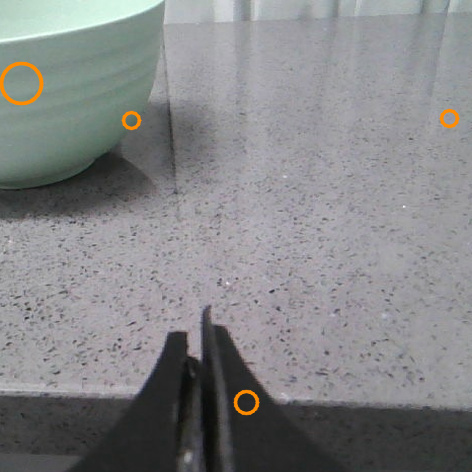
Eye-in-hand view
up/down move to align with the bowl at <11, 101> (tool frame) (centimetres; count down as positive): -4.6
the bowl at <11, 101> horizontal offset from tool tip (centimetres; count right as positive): -8.6
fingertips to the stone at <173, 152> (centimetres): 24.3
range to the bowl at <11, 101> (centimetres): 23.2
